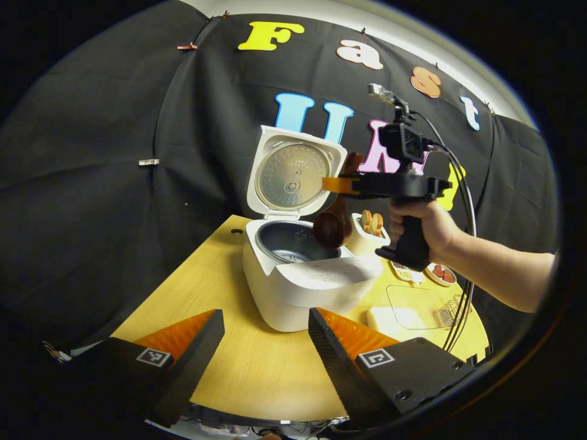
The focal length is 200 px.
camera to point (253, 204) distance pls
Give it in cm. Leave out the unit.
46.9
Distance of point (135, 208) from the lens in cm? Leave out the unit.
61.9
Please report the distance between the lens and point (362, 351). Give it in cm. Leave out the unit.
8.0
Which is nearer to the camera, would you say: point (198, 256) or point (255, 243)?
point (255, 243)
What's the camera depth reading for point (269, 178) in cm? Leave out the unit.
45.0
